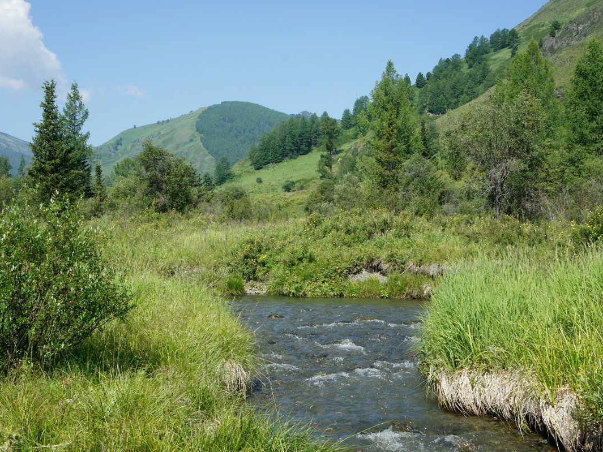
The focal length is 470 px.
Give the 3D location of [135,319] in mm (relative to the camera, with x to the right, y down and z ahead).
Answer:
(-2547, 1443, 7147)

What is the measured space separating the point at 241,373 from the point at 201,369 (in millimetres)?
911

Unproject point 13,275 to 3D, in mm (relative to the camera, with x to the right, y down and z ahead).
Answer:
(-2862, 490, 4631)

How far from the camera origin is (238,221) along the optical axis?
1176 inches

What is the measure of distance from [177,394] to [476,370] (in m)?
3.85

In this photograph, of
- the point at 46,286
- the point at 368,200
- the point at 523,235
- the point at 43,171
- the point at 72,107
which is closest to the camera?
the point at 46,286

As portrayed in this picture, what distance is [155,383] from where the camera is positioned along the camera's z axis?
5.14 metres

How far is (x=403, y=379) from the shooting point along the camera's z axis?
7.65m

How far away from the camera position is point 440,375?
6.65 m

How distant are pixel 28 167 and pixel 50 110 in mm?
5628

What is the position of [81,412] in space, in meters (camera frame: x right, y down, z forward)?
(-1.86, 1.57, 3.92)

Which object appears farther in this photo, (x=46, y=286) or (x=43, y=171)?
(x=43, y=171)

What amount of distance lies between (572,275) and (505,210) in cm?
2081

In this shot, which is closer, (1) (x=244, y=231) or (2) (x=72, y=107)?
(1) (x=244, y=231)

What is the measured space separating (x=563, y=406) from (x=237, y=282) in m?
13.9

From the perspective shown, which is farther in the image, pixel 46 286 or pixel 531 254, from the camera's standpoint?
pixel 531 254

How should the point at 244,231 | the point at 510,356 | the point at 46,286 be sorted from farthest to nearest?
1. the point at 244,231
2. the point at 510,356
3. the point at 46,286

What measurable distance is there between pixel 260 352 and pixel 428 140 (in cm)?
5674

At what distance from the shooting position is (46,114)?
4177cm

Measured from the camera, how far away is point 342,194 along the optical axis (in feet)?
140

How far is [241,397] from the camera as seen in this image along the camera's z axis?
21.4 ft

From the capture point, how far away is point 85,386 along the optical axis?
4.65 meters

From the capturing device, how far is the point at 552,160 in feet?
118
